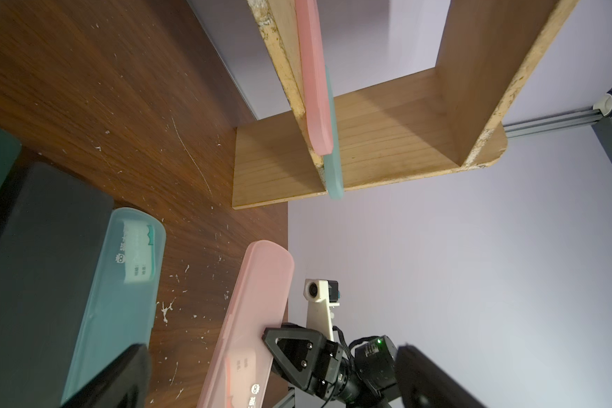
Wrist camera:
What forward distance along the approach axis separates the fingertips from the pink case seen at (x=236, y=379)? 94 mm
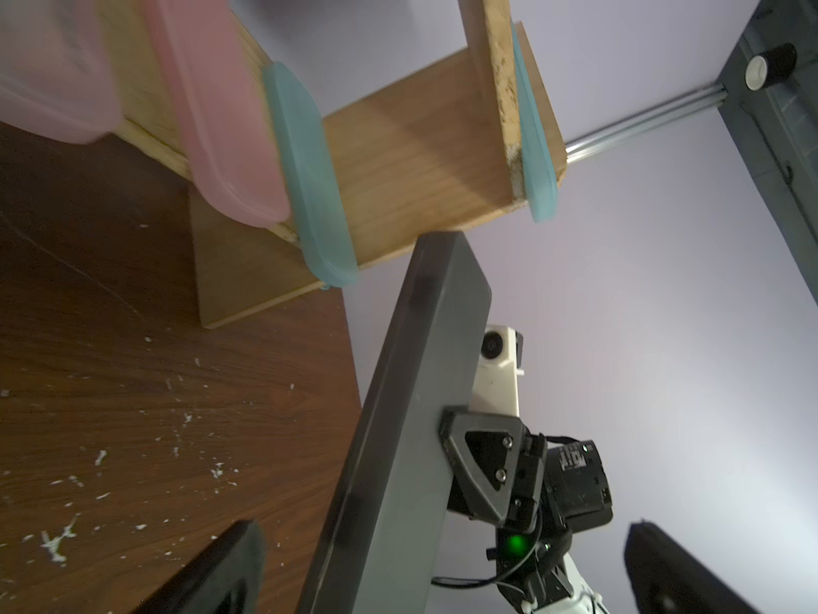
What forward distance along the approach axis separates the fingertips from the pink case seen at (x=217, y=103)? 217 mm
